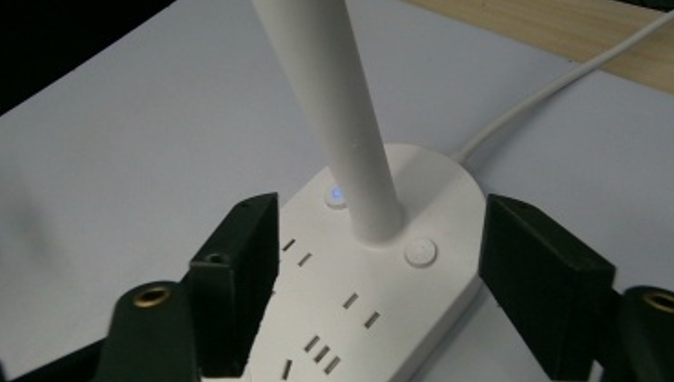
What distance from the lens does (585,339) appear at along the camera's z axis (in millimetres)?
71

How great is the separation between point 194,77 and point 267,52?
0.072 meters

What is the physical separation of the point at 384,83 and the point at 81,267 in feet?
0.810

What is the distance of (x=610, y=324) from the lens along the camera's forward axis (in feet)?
0.224

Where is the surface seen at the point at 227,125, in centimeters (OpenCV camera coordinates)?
(-8.5, -5.1, 31.1)

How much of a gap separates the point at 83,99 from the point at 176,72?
0.340 ft

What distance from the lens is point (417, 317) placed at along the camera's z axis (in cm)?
16.2

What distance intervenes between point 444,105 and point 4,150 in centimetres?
40.5

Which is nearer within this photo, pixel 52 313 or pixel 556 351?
pixel 556 351

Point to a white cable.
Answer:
(574,74)

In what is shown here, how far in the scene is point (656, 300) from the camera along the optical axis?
65 millimetres

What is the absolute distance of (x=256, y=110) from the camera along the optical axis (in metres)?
0.312

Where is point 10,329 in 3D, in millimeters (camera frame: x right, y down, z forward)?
(-211, 90, 256)

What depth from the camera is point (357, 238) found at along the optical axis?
0.617 ft

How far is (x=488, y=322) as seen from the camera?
0.182m

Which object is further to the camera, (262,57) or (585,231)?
(262,57)

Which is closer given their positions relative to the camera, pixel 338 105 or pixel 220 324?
pixel 220 324

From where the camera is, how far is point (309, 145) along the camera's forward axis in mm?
275

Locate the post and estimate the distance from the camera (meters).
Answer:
[335, 90], 0.113 meters
